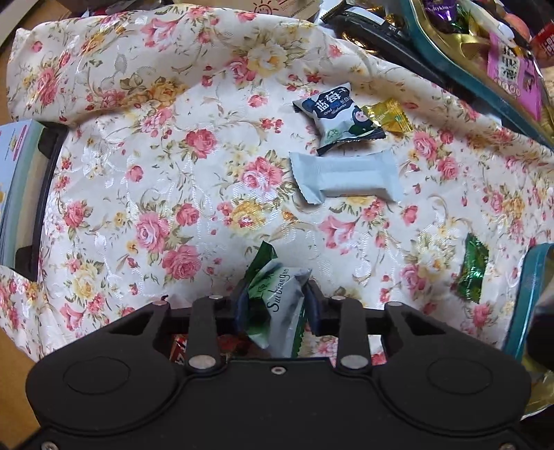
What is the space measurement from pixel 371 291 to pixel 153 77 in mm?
230

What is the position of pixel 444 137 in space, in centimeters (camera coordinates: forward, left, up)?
(20.1, -15.8, 8.5)

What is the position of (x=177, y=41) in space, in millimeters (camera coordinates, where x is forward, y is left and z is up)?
(135, 71, 128)

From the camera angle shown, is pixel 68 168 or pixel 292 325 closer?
pixel 292 325

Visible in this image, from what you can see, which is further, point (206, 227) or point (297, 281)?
point (206, 227)

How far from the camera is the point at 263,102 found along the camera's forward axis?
19.2cm

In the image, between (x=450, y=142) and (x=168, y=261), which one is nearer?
(x=168, y=261)

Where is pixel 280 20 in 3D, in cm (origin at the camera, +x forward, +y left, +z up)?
(14.3, 0.0, 14.8)

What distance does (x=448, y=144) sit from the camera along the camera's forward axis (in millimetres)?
201

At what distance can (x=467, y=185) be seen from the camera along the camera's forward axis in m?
0.196

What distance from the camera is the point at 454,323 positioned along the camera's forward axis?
17.7cm

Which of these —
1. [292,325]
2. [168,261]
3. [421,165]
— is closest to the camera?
[292,325]

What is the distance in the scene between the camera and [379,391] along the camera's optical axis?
0.158ft

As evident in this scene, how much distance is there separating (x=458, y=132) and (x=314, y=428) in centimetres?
26.1

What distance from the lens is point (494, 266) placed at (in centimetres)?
18.7

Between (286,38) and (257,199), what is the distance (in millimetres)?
125

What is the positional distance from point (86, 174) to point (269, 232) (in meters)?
0.168

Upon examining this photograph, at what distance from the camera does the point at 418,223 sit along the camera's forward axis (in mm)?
187

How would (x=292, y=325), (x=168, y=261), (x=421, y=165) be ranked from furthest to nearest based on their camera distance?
(x=421, y=165) > (x=168, y=261) > (x=292, y=325)

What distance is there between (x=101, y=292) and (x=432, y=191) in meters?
0.283

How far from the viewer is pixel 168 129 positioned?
0.185 meters

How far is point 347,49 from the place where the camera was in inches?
6.25

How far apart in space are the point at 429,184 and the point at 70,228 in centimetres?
30.7
